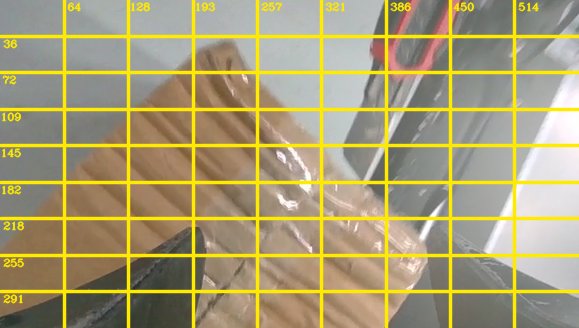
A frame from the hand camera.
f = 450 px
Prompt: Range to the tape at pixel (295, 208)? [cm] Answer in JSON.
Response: {"answer_cm": 17.9}

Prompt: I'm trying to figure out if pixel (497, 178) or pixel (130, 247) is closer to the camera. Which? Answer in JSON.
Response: {"answer": "pixel (130, 247)"}

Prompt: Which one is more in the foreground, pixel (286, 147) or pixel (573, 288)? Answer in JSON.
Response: {"answer": "pixel (286, 147)"}

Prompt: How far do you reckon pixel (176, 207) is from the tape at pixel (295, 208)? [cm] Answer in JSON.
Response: {"answer_cm": 4.5}

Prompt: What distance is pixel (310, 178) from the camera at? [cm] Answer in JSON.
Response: {"answer_cm": 18.1}

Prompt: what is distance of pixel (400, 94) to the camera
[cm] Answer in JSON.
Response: {"answer_cm": 18.7}

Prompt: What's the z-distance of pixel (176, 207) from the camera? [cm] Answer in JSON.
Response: {"answer_cm": 16.9}

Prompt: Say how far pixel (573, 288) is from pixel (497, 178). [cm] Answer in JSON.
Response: {"answer_cm": 15.7}

